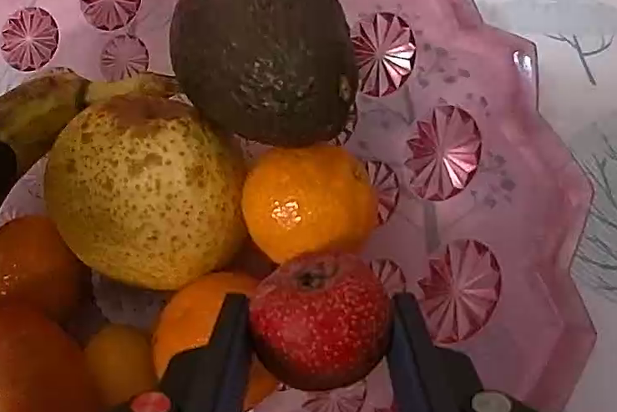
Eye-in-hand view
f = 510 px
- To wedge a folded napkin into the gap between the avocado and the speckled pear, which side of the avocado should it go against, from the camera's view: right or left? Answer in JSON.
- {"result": "left"}
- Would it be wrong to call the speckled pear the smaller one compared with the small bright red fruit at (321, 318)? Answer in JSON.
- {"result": "yes"}
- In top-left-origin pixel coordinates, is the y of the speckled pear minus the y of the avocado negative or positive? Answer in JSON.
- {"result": "positive"}
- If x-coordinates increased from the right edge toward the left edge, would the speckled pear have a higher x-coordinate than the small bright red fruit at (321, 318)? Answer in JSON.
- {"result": "yes"}
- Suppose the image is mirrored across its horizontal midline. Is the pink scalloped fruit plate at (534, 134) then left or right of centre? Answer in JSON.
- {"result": "right"}
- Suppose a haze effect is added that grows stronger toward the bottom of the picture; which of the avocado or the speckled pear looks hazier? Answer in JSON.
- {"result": "the speckled pear"}
